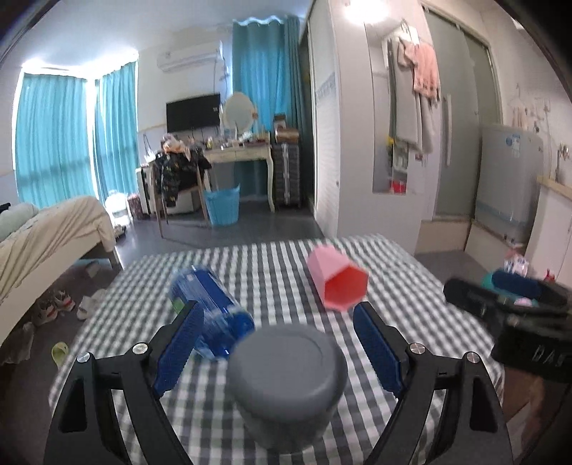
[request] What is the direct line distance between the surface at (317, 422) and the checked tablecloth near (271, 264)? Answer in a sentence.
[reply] They're about 0.30 meters apart.
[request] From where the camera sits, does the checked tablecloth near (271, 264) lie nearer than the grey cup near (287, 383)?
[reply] no
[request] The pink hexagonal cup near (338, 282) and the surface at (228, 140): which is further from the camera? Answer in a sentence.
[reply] The surface at (228, 140) is the more distant one.
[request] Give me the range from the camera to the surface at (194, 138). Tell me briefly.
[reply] Around 2.38 meters.
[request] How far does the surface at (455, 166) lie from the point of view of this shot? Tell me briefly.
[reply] 1.10 meters.
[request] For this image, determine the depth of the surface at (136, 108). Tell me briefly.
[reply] Estimated at 2.21 meters.
